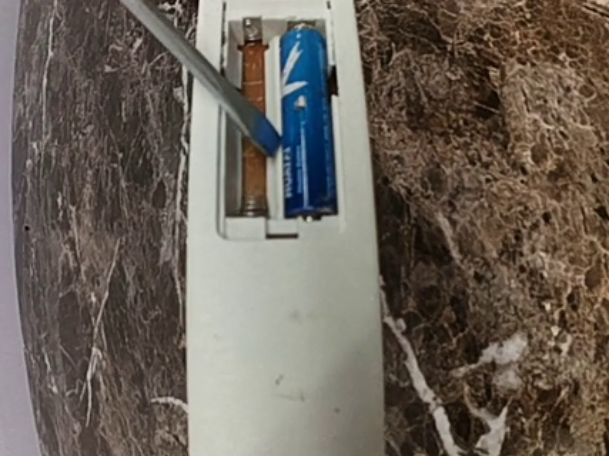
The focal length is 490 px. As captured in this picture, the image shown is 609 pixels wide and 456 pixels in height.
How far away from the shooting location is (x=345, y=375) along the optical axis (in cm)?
8.2

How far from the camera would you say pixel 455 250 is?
0.503 feet

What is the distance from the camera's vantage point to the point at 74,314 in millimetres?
358

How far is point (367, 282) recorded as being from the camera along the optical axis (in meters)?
0.086

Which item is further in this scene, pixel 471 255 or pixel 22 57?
pixel 22 57

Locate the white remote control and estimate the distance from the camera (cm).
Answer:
[281,375], 8.1 cm

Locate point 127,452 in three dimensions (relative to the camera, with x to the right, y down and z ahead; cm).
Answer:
(-12.3, 15.7, 30.2)

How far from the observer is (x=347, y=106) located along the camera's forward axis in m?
0.095

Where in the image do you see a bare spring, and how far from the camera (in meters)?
(253, 205), 0.093 meters

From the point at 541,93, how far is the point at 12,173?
56.3cm

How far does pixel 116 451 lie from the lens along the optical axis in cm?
31.3

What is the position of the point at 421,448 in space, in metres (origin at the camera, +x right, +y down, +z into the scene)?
(0.042, 0.077, 0.157)

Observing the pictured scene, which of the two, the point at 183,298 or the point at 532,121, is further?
the point at 183,298

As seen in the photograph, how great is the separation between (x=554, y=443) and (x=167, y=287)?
209 mm

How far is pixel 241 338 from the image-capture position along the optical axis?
3.25 inches

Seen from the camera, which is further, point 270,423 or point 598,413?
point 598,413

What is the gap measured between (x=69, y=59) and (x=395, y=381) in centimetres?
39.5

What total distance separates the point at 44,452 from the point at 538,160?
20.88 inches

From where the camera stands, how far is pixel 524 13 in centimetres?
13.7
